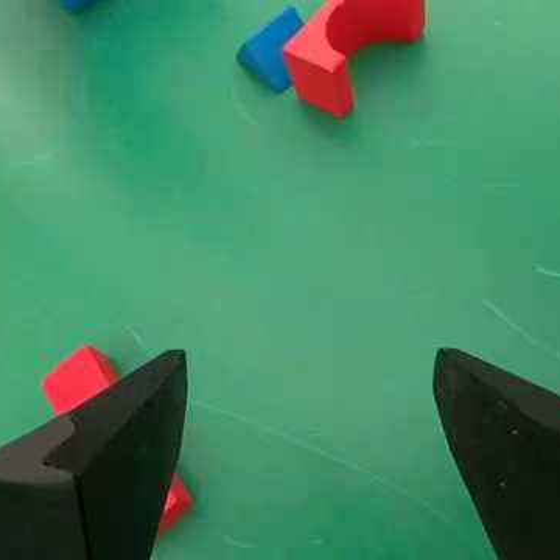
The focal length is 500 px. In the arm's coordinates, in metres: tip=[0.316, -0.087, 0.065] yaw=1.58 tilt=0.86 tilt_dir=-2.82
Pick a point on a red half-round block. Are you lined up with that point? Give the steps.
Red half-round block: at (353, 24)
Where the gripper would land, going straight down: (364, 427)
Error right in the picture ≈ 0.014 m (measured parallel to the ground, though from here the point appears left of the landing spot)
Error up in the picture ≈ 0.177 m
Picture right, in the arm's axes = (cos(yaw), sin(yaw)) = (cos(1.58), sin(1.58)) = (-0.009, 1.000)
Picture up, in the arm's axes = (-sin(yaw), cos(yaw)) = (-1.000, -0.009)
Move = error right × picture right + error up × picture up = 0.014 × (-0.009, 1.000) + 0.177 × (-1.000, -0.009) = (-0.177, 0.012) m
Goal = tip + move = (0.316, -0.087) + (-0.177, 0.012) = (0.139, -0.075) m
Length of the move = √((-0.177)² + 0.012²) = 0.177 m
Lined up (within 0.02 m)? 0.177 ≥ 0.02, so no
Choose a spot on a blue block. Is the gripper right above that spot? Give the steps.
Blue block: at (260, 55)
Where the gripper would land, going straight down: (364, 427)
Error right in the picture ≈ -0.032 m
Error up in the picture ≈ 0.175 m
Picture right, in the arm's axes = (cos(yaw), sin(yaw)) = (cos(1.58), sin(1.58)) = (-0.009, 1.000)
Picture up, in the arm's axes = (-sin(yaw), cos(yaw)) = (-1.000, -0.009)
Move = error right × picture right + error up × picture up = -0.032 × (-0.009, 1.000) + 0.175 × (-1.000, -0.009) = (-0.175, -0.034) m
Goal = tip + move = (0.316, -0.087) + (-0.175, -0.034) = (0.141, -0.121) m
Length of the move = √((-0.175)² + (-0.034)²) = 0.178 m
Lined up (within 0.02 m)? 0.178 ≥ 0.02, so no
